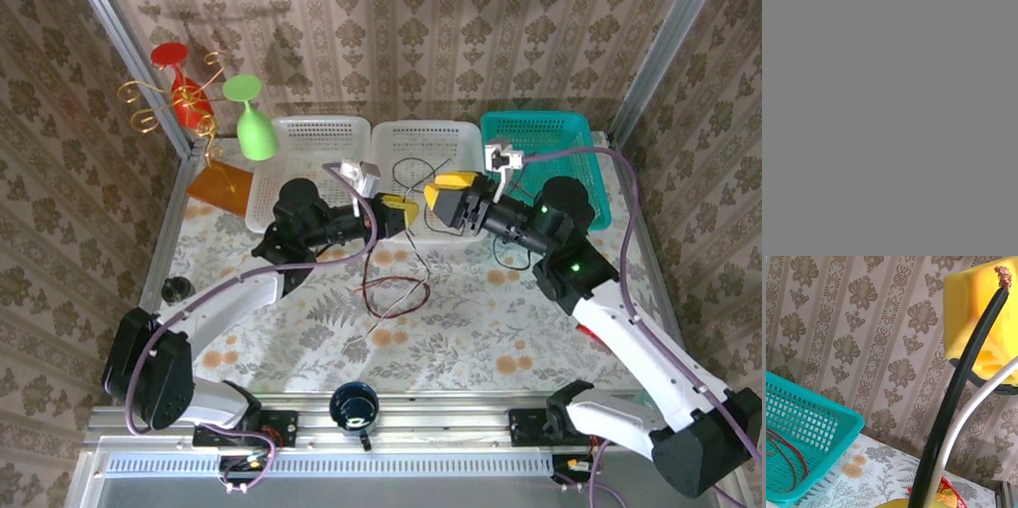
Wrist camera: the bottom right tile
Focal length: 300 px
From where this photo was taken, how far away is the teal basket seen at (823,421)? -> 58 cm
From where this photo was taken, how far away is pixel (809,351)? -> 75 cm
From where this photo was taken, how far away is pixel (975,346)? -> 7 cm
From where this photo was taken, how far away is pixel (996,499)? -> 67 cm
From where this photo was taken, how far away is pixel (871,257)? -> 65 cm
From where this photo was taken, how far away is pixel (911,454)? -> 76 cm
